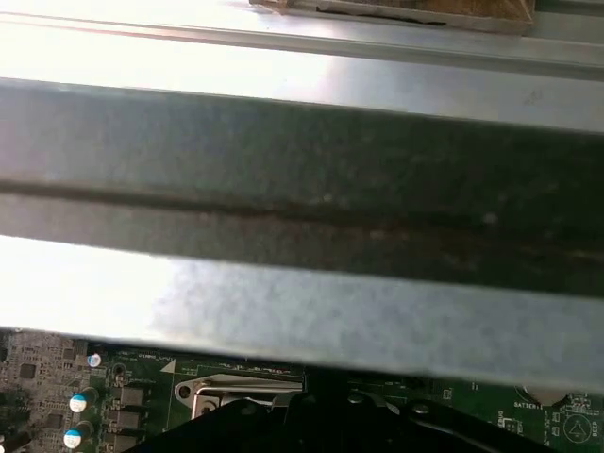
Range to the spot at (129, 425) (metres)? 0.163 m
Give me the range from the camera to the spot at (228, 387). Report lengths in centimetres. 16.8 cm
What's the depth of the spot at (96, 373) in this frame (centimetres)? 17.2 cm
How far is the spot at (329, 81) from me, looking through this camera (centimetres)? 21.2 cm
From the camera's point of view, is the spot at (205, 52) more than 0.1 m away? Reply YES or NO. YES
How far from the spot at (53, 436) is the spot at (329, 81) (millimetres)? 225 mm
